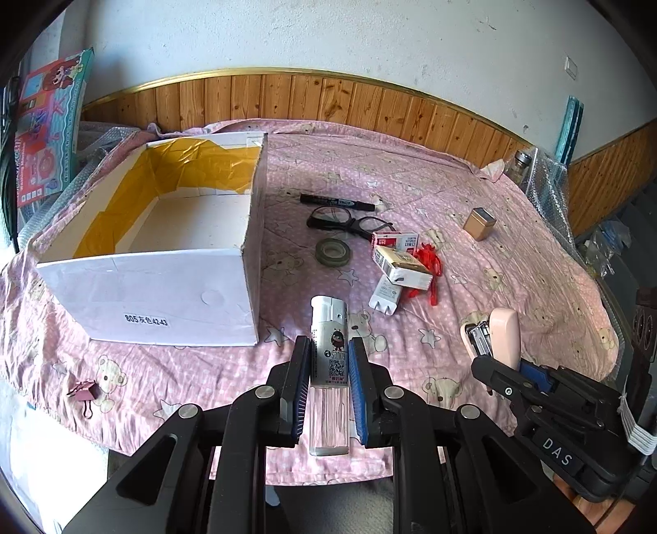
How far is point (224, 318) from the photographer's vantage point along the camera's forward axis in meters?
0.198

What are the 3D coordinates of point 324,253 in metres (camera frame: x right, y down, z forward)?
(-0.005, -0.034, 0.335)

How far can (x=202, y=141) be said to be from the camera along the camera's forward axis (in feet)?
1.094

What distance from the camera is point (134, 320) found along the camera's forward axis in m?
0.183

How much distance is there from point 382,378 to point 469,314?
27.5cm

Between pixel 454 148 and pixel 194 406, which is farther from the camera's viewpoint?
pixel 454 148

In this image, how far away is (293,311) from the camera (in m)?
0.270

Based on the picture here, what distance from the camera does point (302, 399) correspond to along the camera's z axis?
84mm

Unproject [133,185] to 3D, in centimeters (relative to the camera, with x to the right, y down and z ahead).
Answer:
(-31.1, -14.9, 29.2)

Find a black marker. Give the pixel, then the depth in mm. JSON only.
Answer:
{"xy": [337, 202], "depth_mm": 430}

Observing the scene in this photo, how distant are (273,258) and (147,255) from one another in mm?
193

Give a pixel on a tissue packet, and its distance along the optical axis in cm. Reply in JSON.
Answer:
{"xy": [405, 267], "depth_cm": 27.3}

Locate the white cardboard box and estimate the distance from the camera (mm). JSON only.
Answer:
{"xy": [164, 284], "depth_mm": 159}

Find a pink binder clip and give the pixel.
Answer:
(84, 392)

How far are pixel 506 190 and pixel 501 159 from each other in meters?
0.144

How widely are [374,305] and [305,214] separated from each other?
0.662 ft

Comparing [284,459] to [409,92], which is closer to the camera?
[284,459]

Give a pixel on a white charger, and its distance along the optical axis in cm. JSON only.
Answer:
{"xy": [386, 296], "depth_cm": 28.2}

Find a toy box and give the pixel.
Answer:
(49,123)

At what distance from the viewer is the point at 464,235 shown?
17.54 inches

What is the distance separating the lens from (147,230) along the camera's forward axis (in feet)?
1.080

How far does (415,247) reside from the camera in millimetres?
354

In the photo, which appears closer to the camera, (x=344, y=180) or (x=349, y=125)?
(x=344, y=180)
